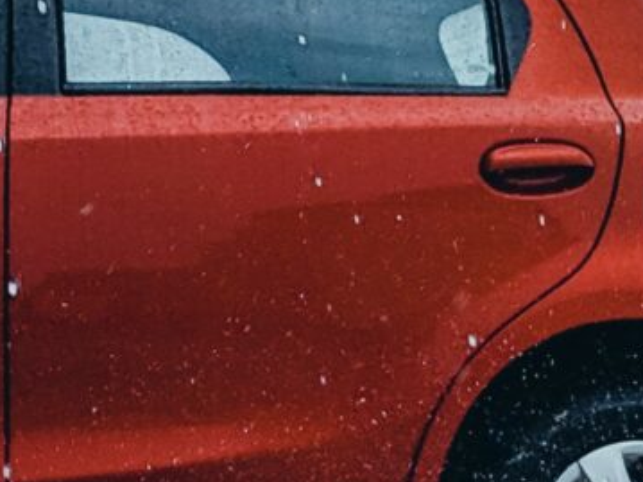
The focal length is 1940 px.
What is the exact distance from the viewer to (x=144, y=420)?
3599mm

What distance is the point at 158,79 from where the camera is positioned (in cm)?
374

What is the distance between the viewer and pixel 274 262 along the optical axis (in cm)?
365

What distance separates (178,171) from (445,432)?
0.71 meters

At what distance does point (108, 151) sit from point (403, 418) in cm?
75

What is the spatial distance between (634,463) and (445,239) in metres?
0.57

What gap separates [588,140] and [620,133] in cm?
7

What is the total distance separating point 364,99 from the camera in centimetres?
378

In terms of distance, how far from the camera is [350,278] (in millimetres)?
3681

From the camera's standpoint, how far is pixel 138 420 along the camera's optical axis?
3597 millimetres

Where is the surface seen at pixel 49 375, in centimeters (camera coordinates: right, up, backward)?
(-50, -25, -356)

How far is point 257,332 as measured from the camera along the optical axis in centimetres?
364

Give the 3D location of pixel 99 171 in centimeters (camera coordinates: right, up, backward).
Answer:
(-41, 13, -363)

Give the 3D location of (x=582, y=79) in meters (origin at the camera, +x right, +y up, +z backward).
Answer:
(0.53, 0.33, -3.91)

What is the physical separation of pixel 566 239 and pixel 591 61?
415 mm

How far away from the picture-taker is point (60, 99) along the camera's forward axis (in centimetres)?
368

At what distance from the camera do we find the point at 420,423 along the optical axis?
145 inches

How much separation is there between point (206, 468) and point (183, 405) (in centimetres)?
12
